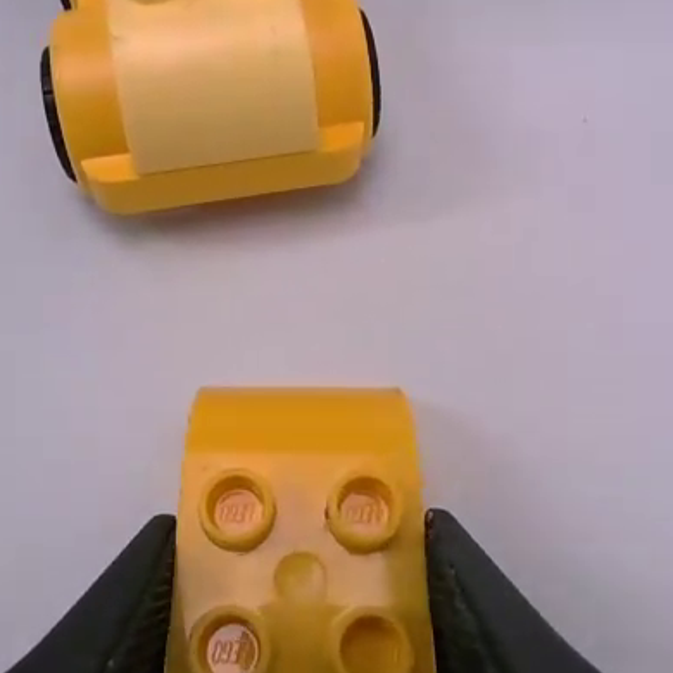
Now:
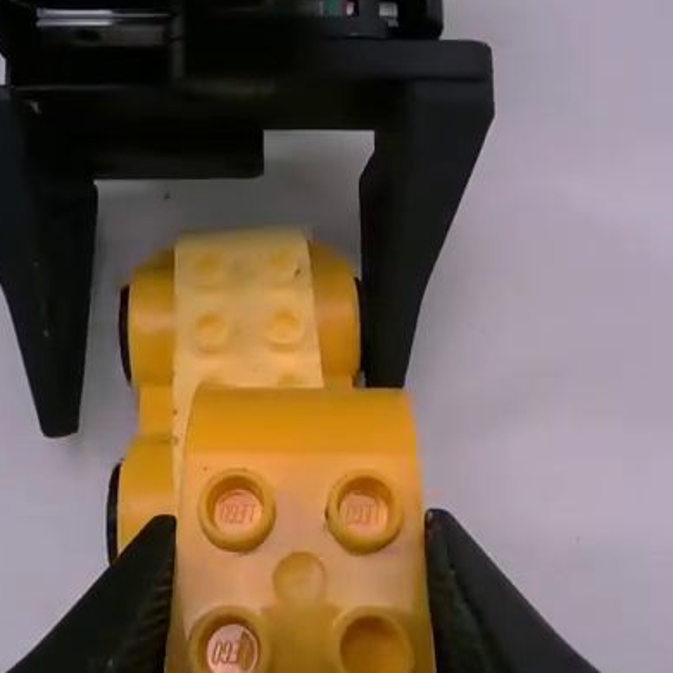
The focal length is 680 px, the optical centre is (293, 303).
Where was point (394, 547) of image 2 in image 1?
moved
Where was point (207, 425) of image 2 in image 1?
moved
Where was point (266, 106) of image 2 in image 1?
moved
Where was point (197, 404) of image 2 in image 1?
moved
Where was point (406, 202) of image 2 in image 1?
moved
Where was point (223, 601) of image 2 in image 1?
moved
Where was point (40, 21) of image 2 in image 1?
out of view
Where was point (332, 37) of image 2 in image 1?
out of view
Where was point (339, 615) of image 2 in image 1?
moved
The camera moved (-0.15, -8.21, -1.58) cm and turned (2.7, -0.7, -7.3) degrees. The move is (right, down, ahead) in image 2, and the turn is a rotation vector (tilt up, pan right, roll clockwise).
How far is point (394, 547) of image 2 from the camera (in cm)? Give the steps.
Same point in image 1: it moved, so can't triangulate
Depth by eye ≈ 8.3 cm
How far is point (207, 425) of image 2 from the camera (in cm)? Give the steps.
Same point in image 1: it moved, so can't triangulate
Depth by eye ≈ 9.3 cm
